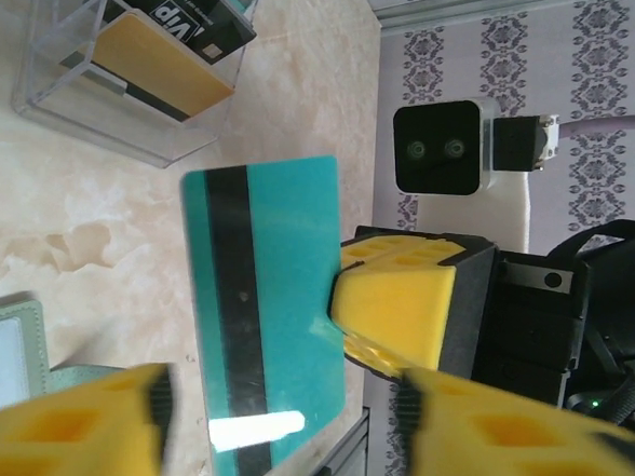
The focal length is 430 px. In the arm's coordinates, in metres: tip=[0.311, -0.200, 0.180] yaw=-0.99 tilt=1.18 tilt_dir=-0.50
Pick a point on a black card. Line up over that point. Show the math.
Black card: pixel (176, 7)
Spot straight below the gripper: (221, 375)
Gap right in the picture ~ 0.095 m, after correcting for the viewing angle (in raw pixels, the point is left of the landing spot)
Gap up in the picture ~ 0.154 m
Picture right, in the arm's axes = (cos(yaw), sin(yaw)) = (cos(-0.99), sin(-0.99)) = (0.549, -0.836)
Picture up, in the arm's axes = (-sin(yaw), cos(yaw)) = (0.836, 0.549)
Move = gap right * picture right + gap up * picture up = 0.095 * (0.549, -0.836) + 0.154 * (0.836, 0.549) = (0.181, 0.005) m
New position = tip + move = (0.311, -0.200) + (0.181, 0.005) = (0.492, -0.195) m
Length of the move = sqrt(0.181**2 + 0.005**2) = 0.181 m
Lined up to begin with (within 0.02 m)? 0.181 >= 0.02, so no
